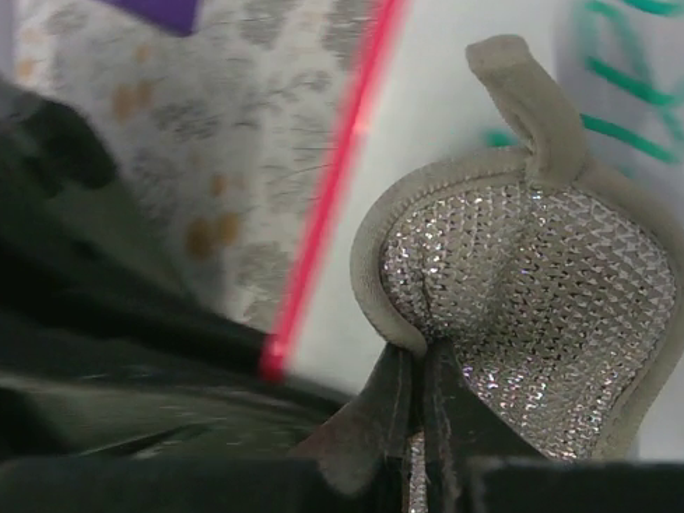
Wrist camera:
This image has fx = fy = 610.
What is the depth value of the surface at [323, 70]? No need to be exact.
The surface at [323, 70] sits about 44 centimetres away.

camera to the surface at [125, 413] distance pls
No need to be exact.
I'd say 15 centimetres.

Estimate how far the surface at [125, 413] lies from the surface at [73, 73] in the physical scene. No need to be exact.
They're about 64 centimetres apart.

What is the distance between the camera and the surface at [295, 160]? No need to be exact.
Close to 46 centimetres.

Can you tell if the surface at [660, 137] is more than 6.8 centimetres away from the camera? Write 1 for yes and 0 for no.
1

Tell me how far into the scene the surface at [73, 73] sits, measured from the camera. No need to be exact.
70 centimetres from the camera.

Work out how far the surface at [158, 441] is from the camera's viewpoint. No need to be exact.
The camera is 16 centimetres from the surface at [158, 441].

